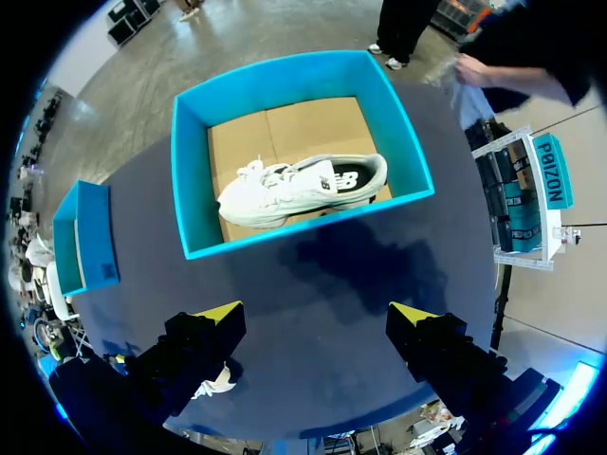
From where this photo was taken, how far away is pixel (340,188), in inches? around 13.4 in
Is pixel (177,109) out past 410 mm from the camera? no
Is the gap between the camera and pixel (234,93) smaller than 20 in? yes
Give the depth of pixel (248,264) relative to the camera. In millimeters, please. around 377 mm
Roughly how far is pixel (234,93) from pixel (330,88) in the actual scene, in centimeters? around 20.1 cm
